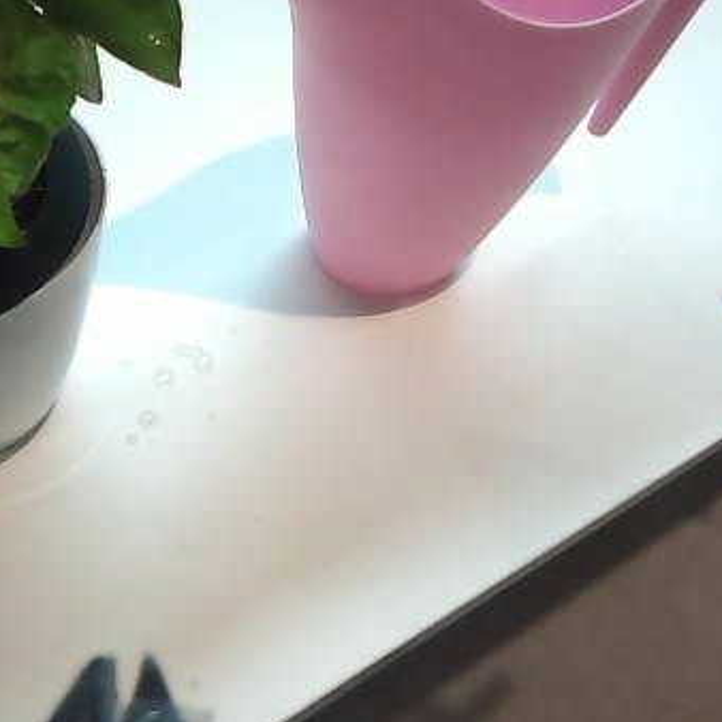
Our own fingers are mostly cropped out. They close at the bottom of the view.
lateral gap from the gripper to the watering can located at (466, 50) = 4 inches to the right
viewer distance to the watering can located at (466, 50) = 13 inches
